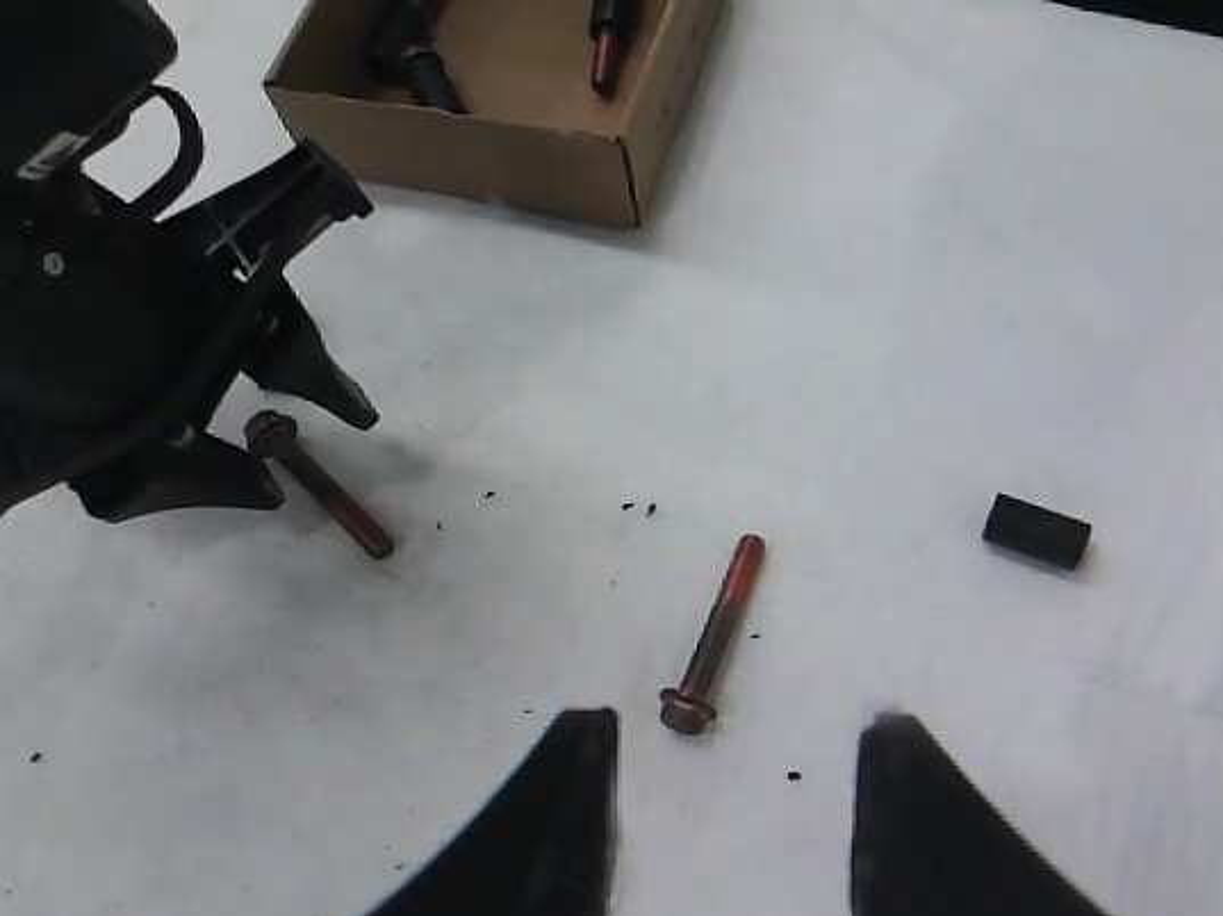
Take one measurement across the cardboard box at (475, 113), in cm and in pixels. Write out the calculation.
Physical size ≈ 16.2 cm
Opposite edges: (278, 113), (682, 113)
Apparent size = 682 - 278 = 404 px
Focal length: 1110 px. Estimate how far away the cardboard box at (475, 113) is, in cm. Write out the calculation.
Distance from the camera = focal length * physical size / apparent size = 1110 * 16.2 / 404 = 44.5 cm
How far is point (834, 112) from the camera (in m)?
0.49
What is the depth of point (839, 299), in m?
0.45
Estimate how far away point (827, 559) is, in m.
0.40
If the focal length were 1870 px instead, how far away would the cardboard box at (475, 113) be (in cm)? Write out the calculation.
Distance from the camera = focal length * physical size / apparent size = 1870 * 16.2 / 404 = 75.0 cm
